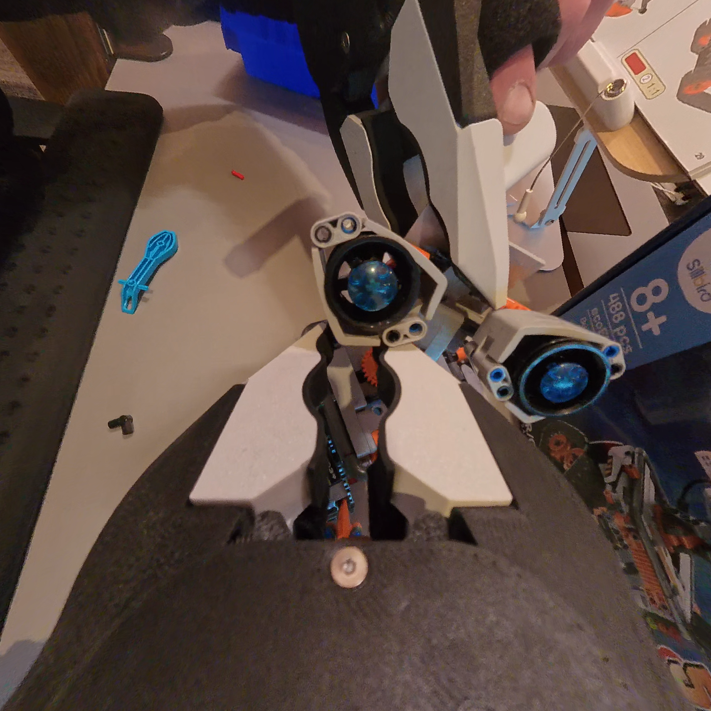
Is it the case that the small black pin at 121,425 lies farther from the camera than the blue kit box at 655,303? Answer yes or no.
Yes
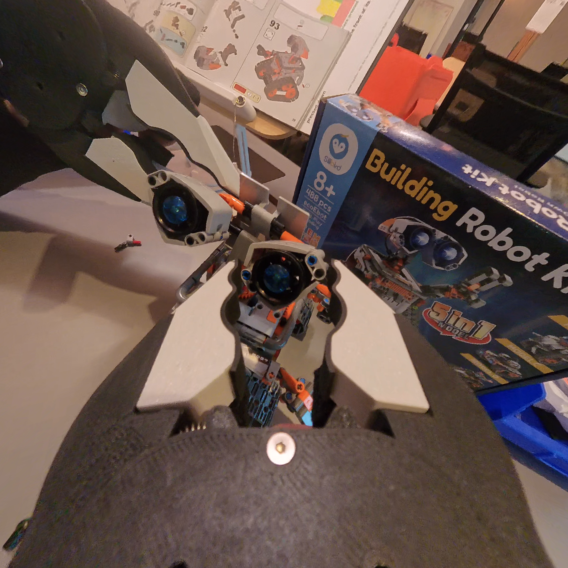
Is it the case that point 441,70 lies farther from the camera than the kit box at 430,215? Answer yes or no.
Yes
